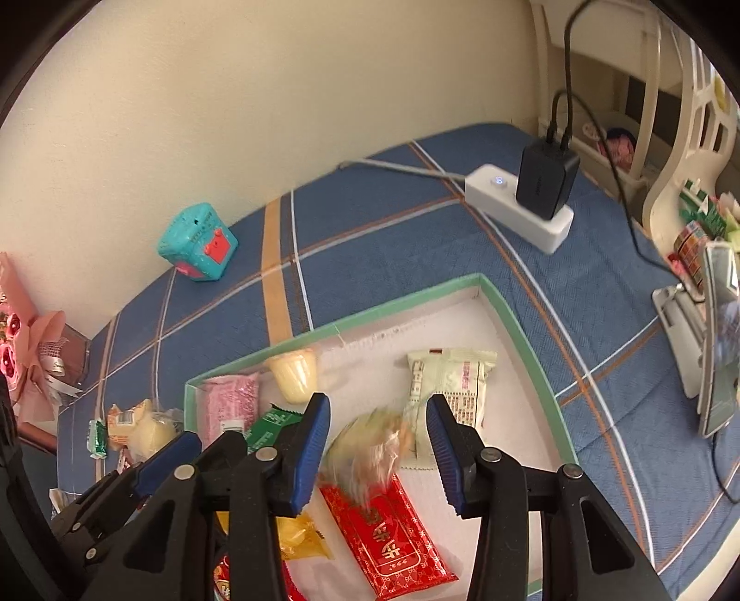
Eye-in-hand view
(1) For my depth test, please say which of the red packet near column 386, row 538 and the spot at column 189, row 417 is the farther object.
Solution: The more distant is the spot at column 189, row 417.
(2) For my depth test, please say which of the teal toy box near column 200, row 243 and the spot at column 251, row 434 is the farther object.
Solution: The more distant is the teal toy box near column 200, row 243.
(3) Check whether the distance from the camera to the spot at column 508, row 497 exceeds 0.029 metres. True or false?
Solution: True.
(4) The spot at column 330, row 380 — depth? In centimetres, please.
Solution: Depth: 22.5 centimetres.
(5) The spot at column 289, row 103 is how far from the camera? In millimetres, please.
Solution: Roughly 274 millimetres.
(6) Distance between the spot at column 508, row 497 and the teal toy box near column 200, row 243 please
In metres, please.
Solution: Somewhere around 0.367 metres.
